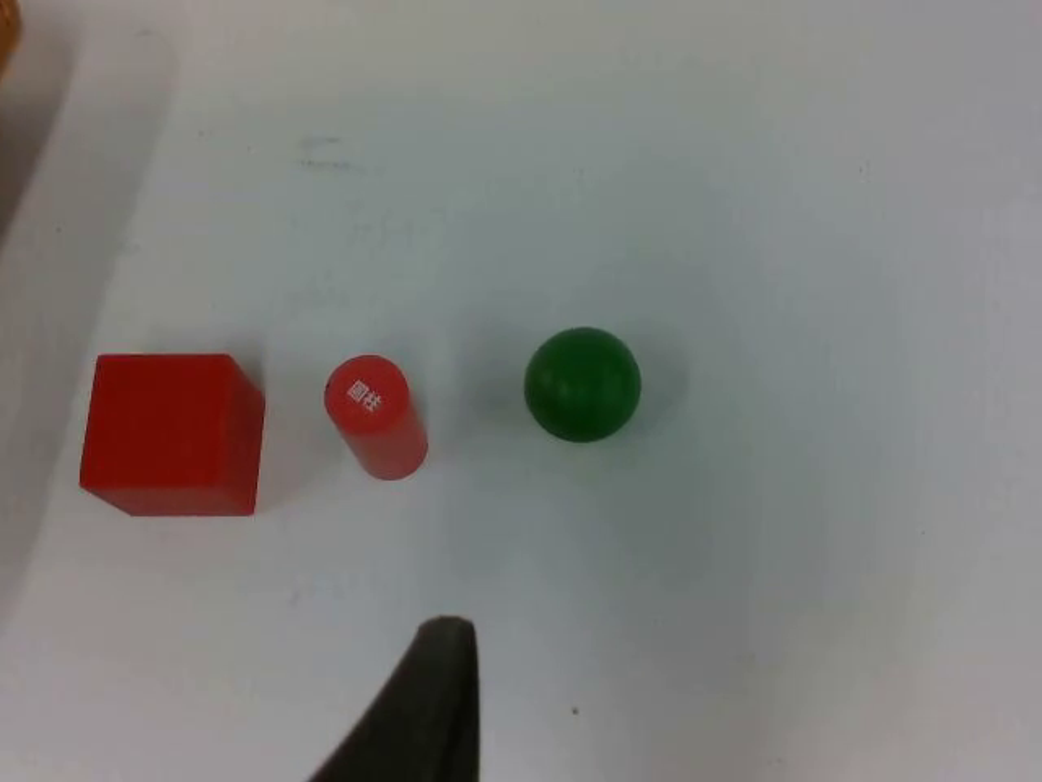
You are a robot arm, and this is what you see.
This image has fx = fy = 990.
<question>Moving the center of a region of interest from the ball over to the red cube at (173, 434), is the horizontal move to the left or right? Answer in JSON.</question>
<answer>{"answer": "left"}</answer>
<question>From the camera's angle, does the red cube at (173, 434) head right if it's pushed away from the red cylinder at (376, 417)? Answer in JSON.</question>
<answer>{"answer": "no"}</answer>
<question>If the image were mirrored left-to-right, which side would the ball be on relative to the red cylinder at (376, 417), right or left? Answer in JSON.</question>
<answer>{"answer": "left"}</answer>
